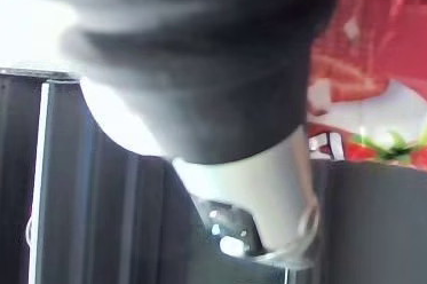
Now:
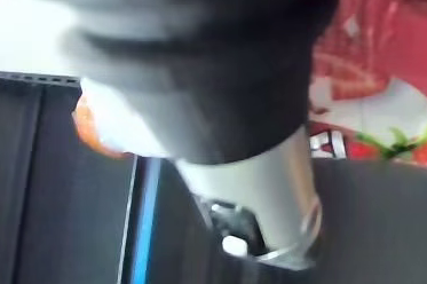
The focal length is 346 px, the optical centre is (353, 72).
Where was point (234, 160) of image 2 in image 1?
on the gripper
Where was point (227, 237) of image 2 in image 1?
on the gripper
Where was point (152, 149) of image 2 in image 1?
on the gripper
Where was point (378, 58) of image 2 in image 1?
moved
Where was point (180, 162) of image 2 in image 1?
on the gripper
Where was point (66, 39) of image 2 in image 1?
on the gripper
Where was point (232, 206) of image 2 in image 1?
on the gripper
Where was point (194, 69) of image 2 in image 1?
on the gripper
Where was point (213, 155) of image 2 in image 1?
on the gripper
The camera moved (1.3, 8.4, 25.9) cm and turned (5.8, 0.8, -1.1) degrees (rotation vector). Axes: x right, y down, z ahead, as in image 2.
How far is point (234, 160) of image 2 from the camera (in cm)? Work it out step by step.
Match in image 1: it moves with the camera, so can't triangulate
Estimated depth ≈ 6.8 cm
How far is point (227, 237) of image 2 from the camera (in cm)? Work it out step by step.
Match in image 1: it moves with the camera, so can't triangulate
Estimated depth ≈ 8.0 cm
